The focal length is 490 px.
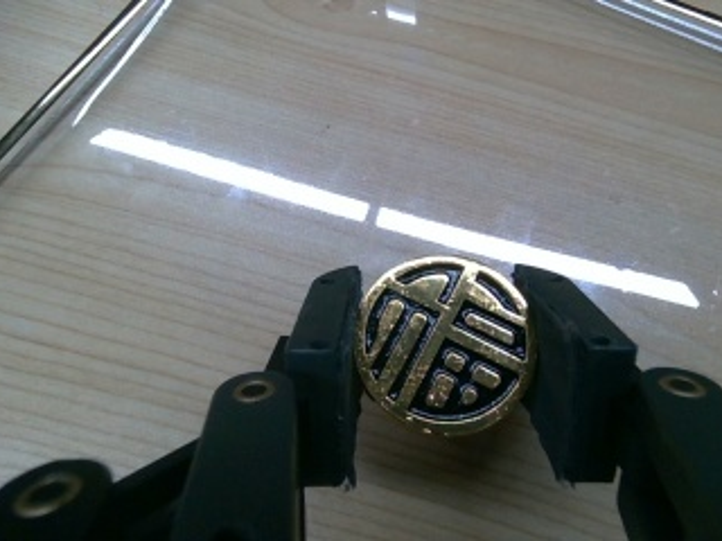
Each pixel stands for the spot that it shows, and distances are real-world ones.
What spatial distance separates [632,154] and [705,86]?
3.4 cm

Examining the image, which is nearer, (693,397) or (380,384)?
(693,397)

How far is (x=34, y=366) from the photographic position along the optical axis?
0.119 metres

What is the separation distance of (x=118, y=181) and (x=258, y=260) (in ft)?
0.148

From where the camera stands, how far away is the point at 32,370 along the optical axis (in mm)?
119

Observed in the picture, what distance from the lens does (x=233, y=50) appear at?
0.147m

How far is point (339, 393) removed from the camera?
2.77 inches

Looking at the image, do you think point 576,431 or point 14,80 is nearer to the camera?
point 576,431

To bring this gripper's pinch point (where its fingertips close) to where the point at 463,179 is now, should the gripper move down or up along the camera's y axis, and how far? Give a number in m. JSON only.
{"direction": "up", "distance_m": 0.031}

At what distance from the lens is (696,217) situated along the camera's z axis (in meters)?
0.122

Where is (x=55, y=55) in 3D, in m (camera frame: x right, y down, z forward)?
(-0.090, -0.063, 0.150)

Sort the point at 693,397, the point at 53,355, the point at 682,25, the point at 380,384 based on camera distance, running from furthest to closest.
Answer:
the point at 682,25 > the point at 53,355 > the point at 380,384 > the point at 693,397

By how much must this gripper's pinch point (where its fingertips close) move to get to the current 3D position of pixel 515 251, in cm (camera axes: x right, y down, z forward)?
(2.3, -1.1, 1.0)

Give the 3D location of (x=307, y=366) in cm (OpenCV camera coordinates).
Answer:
(-0.7, 1.4, 7.0)

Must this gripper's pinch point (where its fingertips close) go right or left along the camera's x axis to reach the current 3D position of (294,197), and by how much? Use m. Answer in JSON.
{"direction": "left", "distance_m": 0.034}

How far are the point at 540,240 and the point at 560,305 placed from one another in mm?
49

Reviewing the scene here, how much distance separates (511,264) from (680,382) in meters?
0.059

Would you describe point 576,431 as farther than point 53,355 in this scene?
No

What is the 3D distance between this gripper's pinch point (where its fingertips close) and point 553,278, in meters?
0.031

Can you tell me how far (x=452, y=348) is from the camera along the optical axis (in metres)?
0.081

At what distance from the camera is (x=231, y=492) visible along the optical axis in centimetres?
5.0

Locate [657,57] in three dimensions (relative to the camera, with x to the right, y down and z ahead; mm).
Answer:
(88, -63, 139)

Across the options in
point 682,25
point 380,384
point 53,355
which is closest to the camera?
point 380,384

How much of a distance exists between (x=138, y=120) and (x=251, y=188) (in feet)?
0.130

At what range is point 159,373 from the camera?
0.117 meters

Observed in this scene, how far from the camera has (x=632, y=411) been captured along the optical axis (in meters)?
0.066
